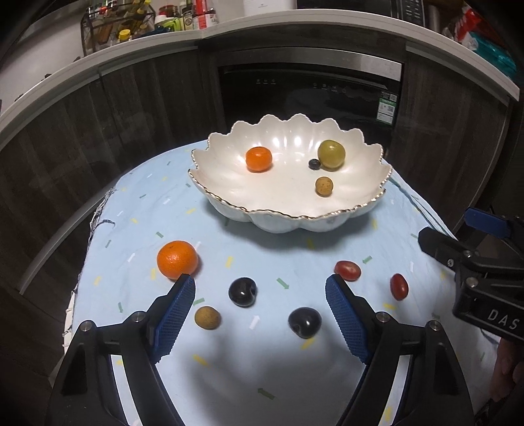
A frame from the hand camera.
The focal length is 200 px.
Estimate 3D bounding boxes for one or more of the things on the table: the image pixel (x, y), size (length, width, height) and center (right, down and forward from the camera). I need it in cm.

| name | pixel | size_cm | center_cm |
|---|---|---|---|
| black plum | [305, 322] | [2.7, 2.5, 2.2] | [3.8, 9.7, 15.6] |
| red cherry tomato | [399, 288] | [2.8, 1.8, 1.6] | [14.6, 7.9, 17.0] |
| black plum | [242, 291] | [2.5, 2.4, 2.0] | [-1.7, 7.7, 18.2] |

